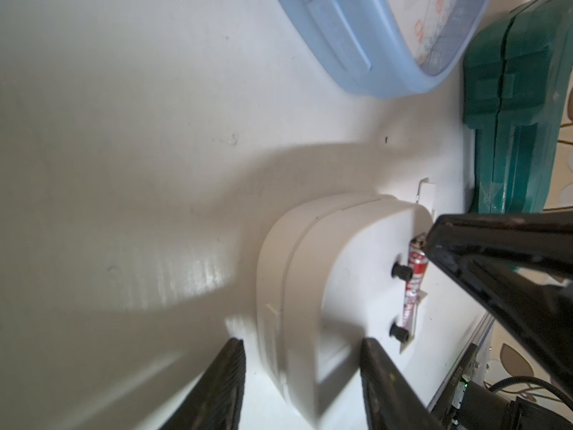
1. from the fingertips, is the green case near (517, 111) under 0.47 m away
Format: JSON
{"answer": true}
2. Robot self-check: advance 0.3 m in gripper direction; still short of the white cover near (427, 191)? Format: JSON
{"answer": false}
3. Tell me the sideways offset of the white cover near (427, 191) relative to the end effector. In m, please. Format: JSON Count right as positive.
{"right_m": 0.103}
